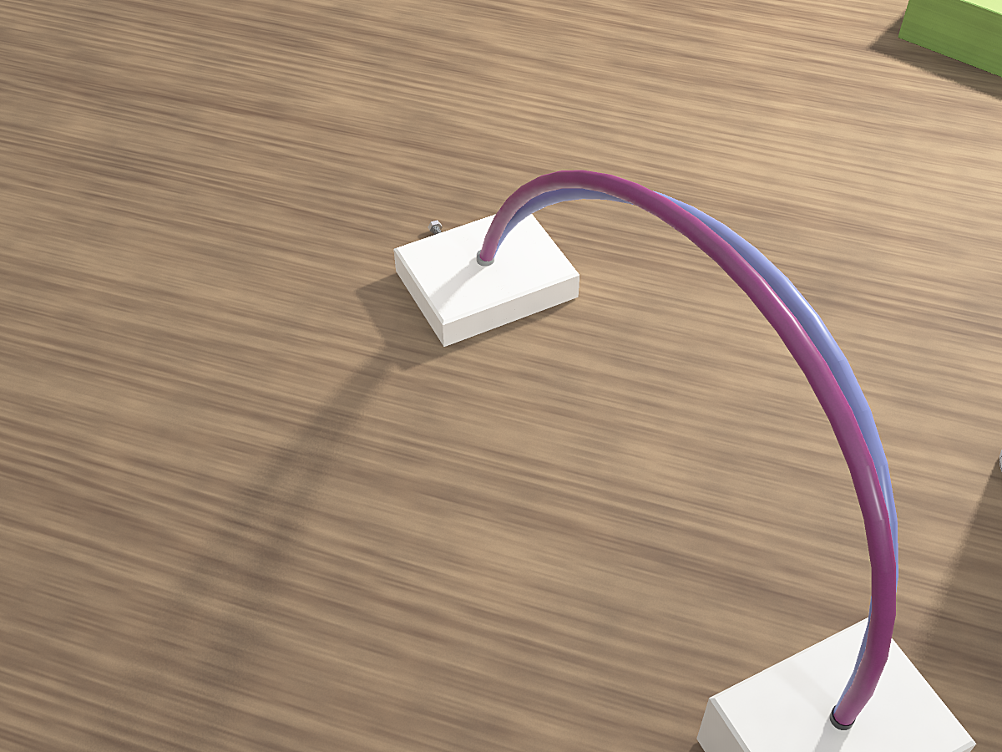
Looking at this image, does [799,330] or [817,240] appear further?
[817,240]

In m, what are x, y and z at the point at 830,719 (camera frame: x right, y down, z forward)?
(0.169, 0.176, 0.584)

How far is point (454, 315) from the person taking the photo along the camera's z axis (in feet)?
2.663

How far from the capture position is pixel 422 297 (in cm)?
83.4

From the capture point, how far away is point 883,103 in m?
1.015

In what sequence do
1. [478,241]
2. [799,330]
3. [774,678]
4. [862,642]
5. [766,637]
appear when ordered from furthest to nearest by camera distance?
[478,241] → [766,637] → [774,678] → [862,642] → [799,330]

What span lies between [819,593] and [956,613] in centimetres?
8.1

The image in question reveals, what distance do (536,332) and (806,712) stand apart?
0.349 metres

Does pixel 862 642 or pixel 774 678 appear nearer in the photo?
pixel 862 642

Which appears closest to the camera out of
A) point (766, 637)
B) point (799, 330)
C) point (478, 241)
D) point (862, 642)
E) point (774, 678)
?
point (799, 330)

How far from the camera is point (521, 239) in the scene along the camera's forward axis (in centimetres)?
86.3

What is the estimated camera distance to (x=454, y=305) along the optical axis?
2.685 ft

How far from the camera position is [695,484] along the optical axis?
748 millimetres

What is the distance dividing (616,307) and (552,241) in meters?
0.071

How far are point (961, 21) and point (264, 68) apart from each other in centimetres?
63.6

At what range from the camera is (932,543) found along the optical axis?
71.8 centimetres

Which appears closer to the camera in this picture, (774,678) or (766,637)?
(774,678)

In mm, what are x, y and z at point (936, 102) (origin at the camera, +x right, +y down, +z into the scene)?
(387, -243, 1016)

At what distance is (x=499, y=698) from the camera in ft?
2.141

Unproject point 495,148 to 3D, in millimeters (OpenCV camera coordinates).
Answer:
(-5, -195, 977)

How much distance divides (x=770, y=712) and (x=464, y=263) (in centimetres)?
40.0

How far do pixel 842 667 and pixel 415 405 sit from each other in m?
0.334

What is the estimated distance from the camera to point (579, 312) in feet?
2.789
